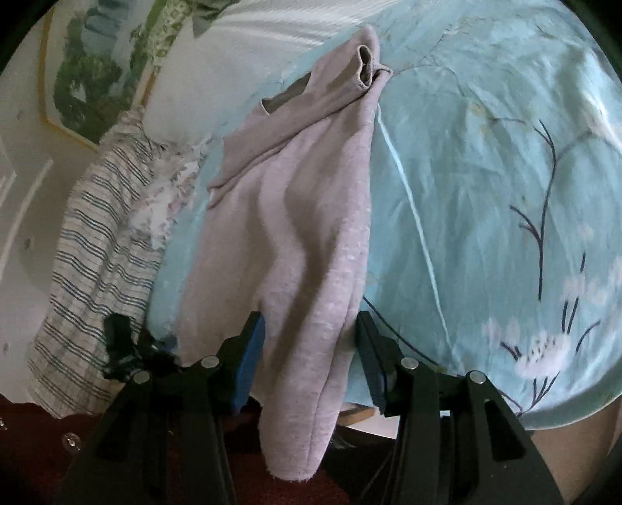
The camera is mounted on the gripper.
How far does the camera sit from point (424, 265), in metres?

0.101 metres

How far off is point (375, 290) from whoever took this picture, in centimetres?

11.9 centimetres

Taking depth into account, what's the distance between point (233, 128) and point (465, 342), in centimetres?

74.1 centimetres

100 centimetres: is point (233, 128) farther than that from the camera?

no

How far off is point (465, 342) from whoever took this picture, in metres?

0.081 metres

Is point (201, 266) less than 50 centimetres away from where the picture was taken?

yes

